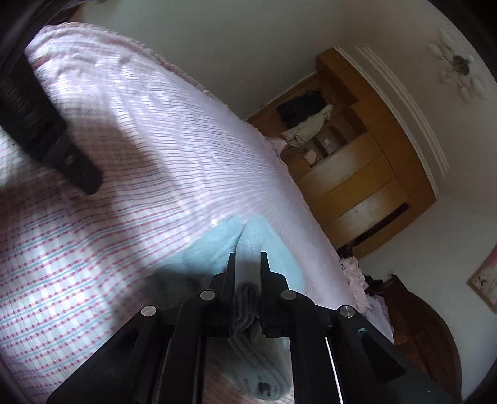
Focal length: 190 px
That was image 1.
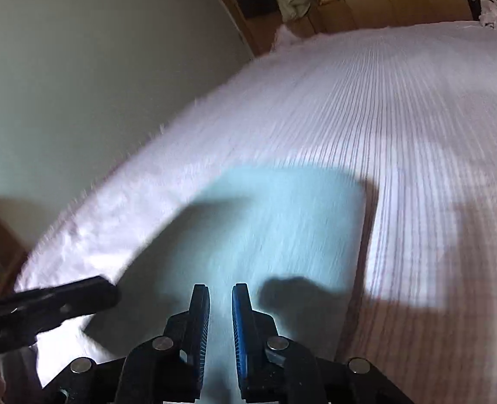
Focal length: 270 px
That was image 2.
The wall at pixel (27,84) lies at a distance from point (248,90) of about one hundred fifty-one centimetres.
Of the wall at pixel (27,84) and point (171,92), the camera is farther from point (171,92).
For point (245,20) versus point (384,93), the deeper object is point (245,20).
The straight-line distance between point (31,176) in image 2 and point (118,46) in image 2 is one hundred twenty-eight centimetres.
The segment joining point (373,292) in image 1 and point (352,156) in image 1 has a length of two hundred five centimetres.
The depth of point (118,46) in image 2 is one hundred seventy-two centimetres.
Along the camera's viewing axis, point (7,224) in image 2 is one hundred seven centimetres out.
